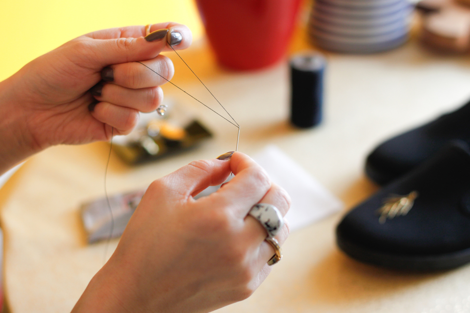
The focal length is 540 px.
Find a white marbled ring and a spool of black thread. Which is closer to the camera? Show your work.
White marbled ring: at (268, 217), depth ≈ 30.7 cm
Spool of black thread: at (306, 89), depth ≈ 54.6 cm
Comparison: 30.7 < 54.6
Closer to the camera: white marbled ring
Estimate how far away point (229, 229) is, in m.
0.300
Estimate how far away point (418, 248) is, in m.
0.394
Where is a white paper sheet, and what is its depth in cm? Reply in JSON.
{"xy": [298, 188], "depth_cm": 49.1}
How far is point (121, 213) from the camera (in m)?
0.452
